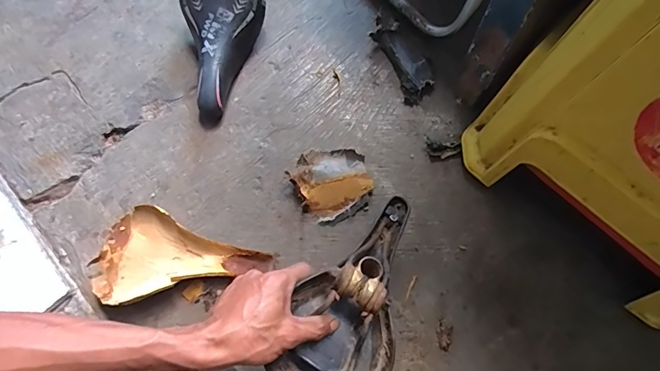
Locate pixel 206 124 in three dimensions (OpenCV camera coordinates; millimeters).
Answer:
(-193, -95, 656)

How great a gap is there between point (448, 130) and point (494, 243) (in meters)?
0.183

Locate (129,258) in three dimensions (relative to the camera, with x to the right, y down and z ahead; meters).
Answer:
(-0.275, 0.101, 0.575)

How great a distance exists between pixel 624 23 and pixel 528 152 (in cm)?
17.5

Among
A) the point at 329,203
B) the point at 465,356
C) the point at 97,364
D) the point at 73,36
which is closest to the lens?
the point at 97,364

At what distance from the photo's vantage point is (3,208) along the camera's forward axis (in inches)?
24.13

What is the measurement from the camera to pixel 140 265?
57.3 cm

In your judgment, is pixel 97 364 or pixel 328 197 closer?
pixel 97 364

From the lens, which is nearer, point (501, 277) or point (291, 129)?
point (501, 277)

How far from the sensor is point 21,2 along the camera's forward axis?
29.50 inches

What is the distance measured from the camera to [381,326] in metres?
0.436

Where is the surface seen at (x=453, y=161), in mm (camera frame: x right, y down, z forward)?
(184, -36, 627)

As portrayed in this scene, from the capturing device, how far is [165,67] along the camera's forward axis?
27.32 inches

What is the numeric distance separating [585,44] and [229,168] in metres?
0.472

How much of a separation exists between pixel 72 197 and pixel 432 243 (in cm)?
53.3

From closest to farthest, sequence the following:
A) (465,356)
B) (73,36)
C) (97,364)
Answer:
(97,364) < (465,356) < (73,36)

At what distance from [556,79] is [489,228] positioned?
0.239 metres

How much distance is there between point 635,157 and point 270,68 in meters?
0.516

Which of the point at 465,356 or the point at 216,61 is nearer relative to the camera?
the point at 465,356

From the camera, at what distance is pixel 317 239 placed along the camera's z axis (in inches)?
23.48

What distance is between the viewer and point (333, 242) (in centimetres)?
59.7

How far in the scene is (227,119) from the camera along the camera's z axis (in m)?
0.660

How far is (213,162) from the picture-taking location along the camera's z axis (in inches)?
25.11
